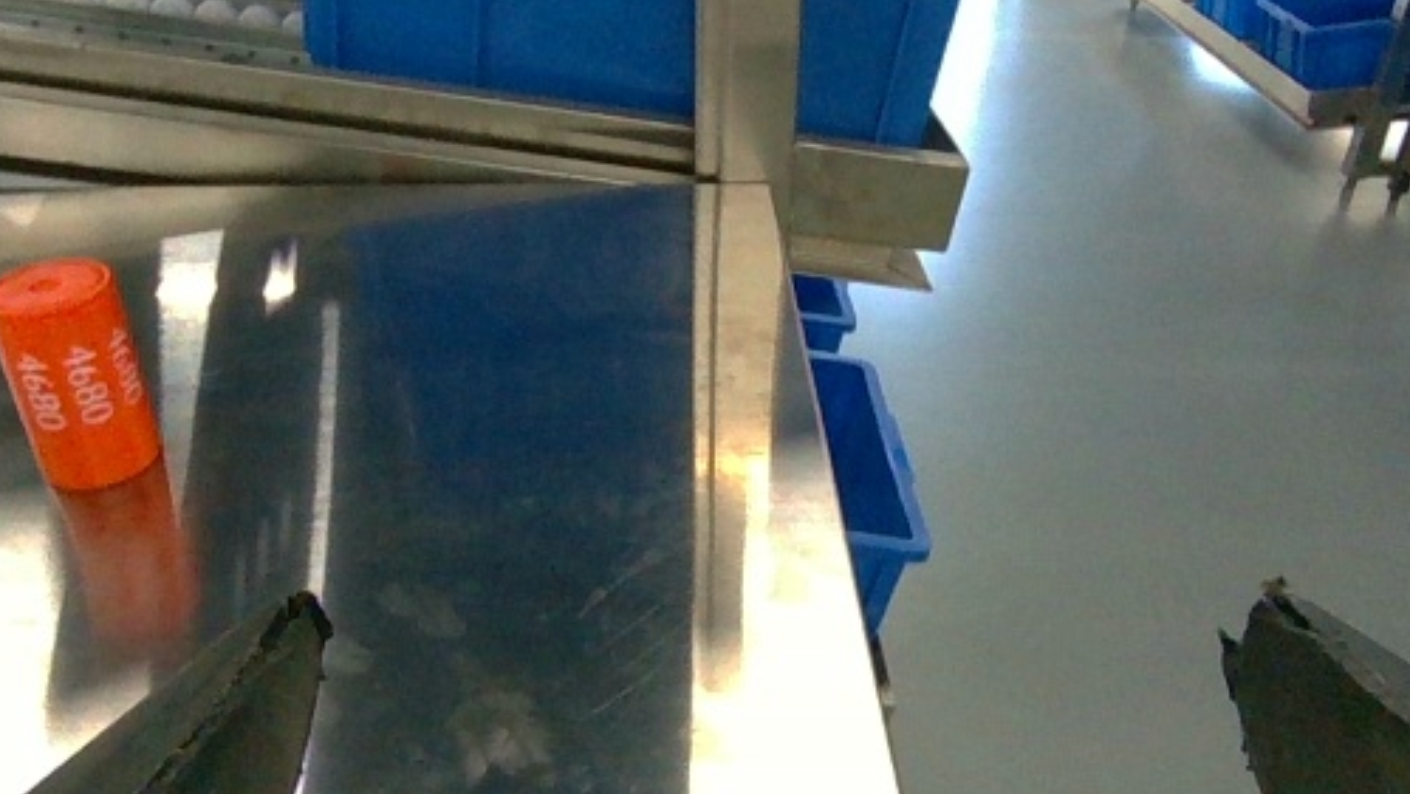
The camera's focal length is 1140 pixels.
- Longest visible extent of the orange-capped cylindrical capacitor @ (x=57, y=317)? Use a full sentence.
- The length of the orange-capped cylindrical capacitor @ (x=57, y=317) is about 9.2 centimeters.
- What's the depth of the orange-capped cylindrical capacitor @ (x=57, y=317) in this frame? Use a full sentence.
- The estimated depth of the orange-capped cylindrical capacitor @ (x=57, y=317) from the camera is 42.5 centimeters.
